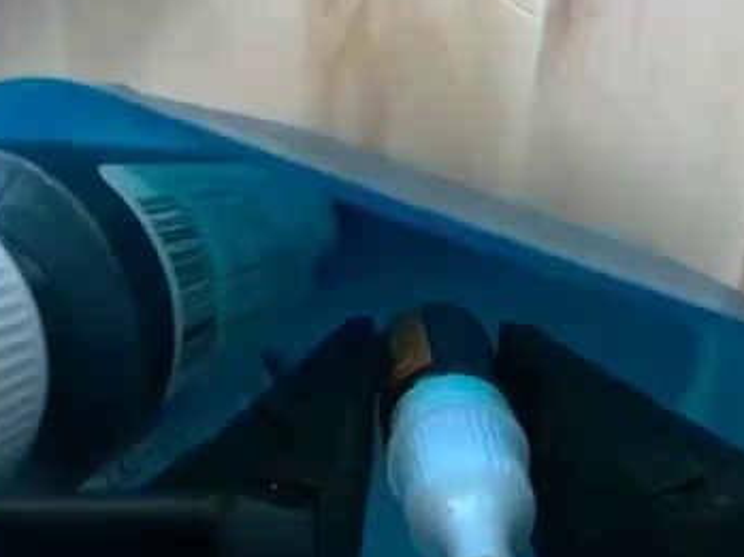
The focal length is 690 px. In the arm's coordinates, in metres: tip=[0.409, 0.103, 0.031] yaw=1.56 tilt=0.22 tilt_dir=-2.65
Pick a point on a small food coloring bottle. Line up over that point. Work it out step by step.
Small food coloring bottle: at (448, 455)
Where the gripper would land: (447, 357)
Offset right in the image ≈ 0.001 m
Offset up in the image ≈ 0.002 m
Image right, in the arm's axes = (cos(yaw), sin(yaw)) = (cos(1.56), sin(1.56)) = (0.011, 1.000)
Image up, in the arm's axes = (-sin(yaw), cos(yaw)) = (-1.000, 0.011)
Move = offset right · image right + offset up · image up = 0.001 · (0.011, 1.000) + 0.002 · (-1.000, 0.011) = (-0.002, 0.001) m
Target = tip + move = (0.409, 0.103) + (-0.002, 0.001) = (0.407, 0.104) m
Length of the move = √((-0.002)² + 0.001²) = 0.002 m
Already lined up (within 0.02 m)? 0.002 < 0.02, so yes
